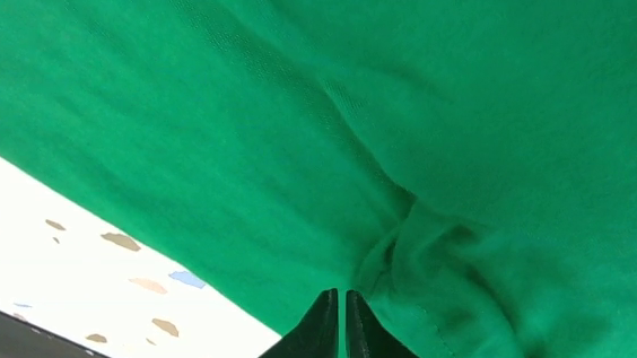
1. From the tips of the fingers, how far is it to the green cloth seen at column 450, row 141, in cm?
6.7 centimeters.
